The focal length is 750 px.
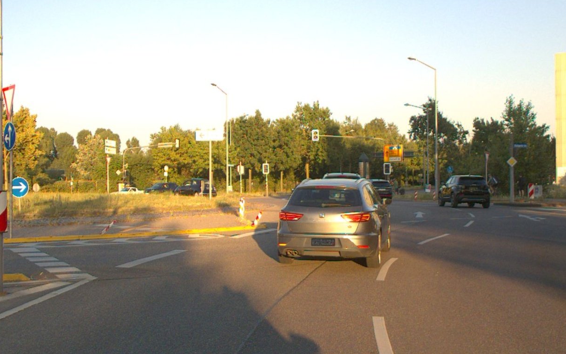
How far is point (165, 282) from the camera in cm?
1042

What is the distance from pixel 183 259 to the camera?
507 inches

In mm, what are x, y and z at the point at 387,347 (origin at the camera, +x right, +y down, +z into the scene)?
(939, 1462, 6861)

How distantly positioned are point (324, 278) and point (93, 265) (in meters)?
3.68

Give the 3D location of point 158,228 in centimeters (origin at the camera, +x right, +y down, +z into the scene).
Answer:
(-325, 129, 1951)

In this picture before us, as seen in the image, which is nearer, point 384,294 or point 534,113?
point 384,294

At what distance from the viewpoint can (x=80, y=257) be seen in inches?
508

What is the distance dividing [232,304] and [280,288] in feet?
4.84

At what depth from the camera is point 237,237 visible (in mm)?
17654

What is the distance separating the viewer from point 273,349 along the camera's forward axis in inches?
263

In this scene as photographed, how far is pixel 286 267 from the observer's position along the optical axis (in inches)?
484

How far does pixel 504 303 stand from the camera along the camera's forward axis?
9.48 metres

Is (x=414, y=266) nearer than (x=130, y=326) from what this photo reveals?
No

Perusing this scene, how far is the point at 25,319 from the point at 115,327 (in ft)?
3.40

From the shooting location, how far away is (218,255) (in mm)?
13802

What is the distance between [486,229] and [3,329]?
16.1 m

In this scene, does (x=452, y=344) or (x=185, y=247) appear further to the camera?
(x=185, y=247)

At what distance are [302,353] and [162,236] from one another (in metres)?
11.2

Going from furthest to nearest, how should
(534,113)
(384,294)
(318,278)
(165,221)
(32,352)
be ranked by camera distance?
(534,113), (165,221), (318,278), (384,294), (32,352)

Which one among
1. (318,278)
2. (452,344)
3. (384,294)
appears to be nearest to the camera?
(452,344)

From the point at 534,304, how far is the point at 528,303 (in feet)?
0.22

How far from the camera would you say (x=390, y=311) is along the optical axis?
28.2ft

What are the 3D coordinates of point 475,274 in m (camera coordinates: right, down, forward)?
(3.02, 1.47, 12.10)
